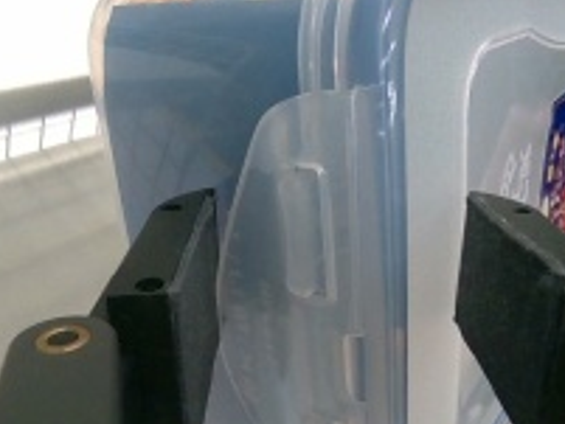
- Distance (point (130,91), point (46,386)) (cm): 9
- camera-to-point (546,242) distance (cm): 9
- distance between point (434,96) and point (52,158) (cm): 38
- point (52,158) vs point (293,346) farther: point (52,158)
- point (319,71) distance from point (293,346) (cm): 5
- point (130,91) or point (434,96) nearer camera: point (434,96)
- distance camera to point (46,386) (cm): 7
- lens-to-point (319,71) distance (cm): 10
